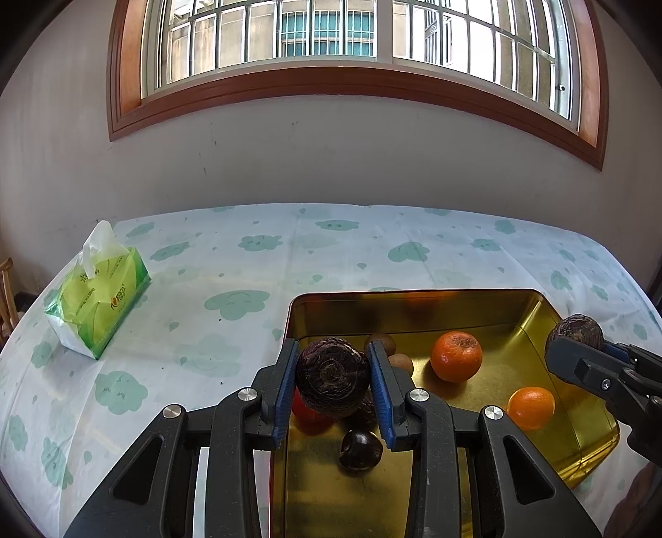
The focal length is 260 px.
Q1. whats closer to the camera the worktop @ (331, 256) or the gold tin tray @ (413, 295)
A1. The gold tin tray

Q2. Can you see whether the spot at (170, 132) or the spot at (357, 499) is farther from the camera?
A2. The spot at (170, 132)

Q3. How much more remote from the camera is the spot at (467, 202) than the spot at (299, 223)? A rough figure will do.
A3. Roughly 16 centimeters

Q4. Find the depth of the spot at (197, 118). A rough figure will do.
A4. Roughly 45 centimeters

